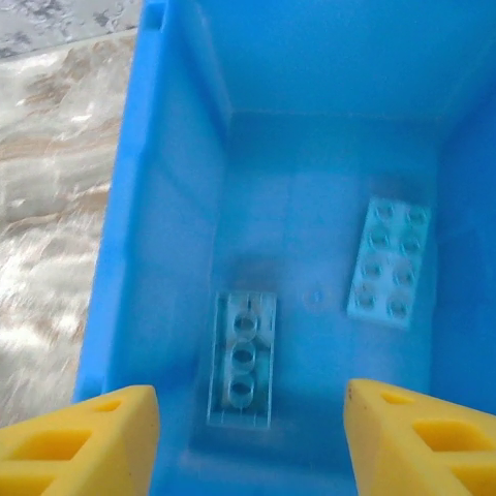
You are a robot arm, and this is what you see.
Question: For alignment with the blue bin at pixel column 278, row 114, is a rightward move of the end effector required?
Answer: yes

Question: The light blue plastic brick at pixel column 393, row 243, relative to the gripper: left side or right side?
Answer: right

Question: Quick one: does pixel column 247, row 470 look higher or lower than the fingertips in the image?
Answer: lower

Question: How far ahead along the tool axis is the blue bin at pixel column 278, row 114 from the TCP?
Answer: 7 inches

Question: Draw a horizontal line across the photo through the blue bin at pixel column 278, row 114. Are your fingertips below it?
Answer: yes

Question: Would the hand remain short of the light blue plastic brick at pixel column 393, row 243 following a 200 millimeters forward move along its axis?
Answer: no

